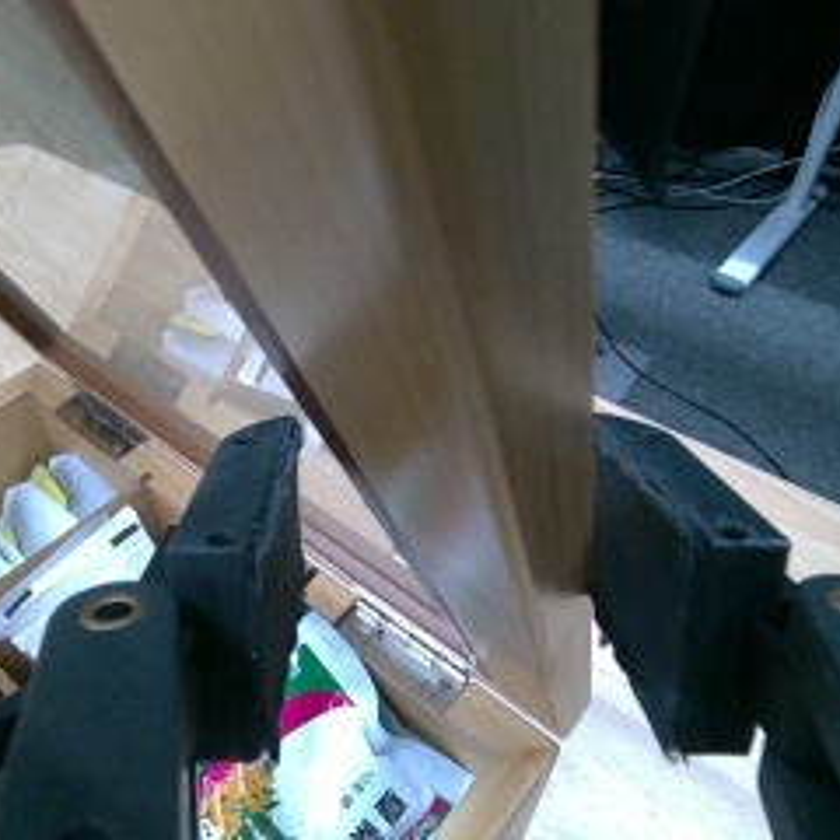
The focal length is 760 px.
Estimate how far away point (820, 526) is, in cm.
32.4
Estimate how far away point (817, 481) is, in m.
1.192
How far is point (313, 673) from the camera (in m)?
0.209
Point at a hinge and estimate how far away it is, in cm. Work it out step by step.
Location: (390, 645)
Edges: (349, 614), (459, 695)
Apparent size = √((459 - 349)² + (695 - 614)²) = 137 px
Actual size ≈ 3.7 cm
Distance = focal length · actual size / apparent size = 760 · 3.7 / 137 = 20.5 cm
